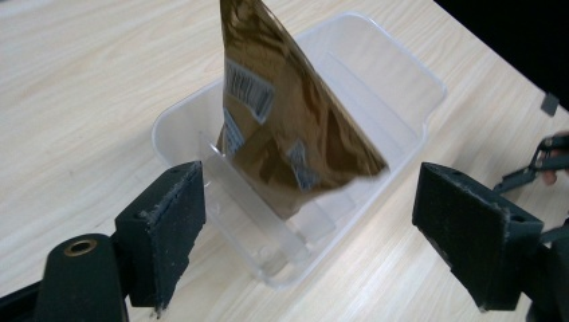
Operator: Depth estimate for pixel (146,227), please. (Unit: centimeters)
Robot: Approx. 6.3 cm.
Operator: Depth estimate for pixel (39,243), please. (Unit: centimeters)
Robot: Approx. 22.2 cm.
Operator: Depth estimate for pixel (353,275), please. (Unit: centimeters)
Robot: Approx. 27.0 cm.
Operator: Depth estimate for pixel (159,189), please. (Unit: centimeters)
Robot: Approx. 7.6 cm.
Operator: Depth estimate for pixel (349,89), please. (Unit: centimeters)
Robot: Approx. 34.2 cm.
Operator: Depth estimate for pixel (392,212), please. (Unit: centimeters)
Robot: Approx. 30.6 cm.
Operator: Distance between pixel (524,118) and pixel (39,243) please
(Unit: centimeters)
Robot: Approx. 58.8 cm.
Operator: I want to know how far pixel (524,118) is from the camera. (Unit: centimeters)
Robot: Approx. 42.2 cm.
